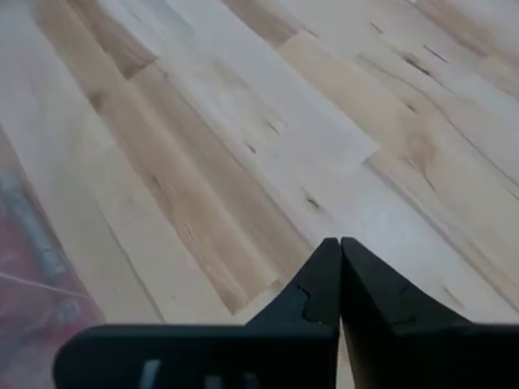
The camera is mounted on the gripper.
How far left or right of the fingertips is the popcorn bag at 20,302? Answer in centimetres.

left 24.3

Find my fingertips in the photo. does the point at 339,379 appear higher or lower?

lower

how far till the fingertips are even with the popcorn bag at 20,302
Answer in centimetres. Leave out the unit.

13.8

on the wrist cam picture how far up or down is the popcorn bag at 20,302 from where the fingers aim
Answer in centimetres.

down 12.7

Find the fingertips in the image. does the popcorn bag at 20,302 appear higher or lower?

lower

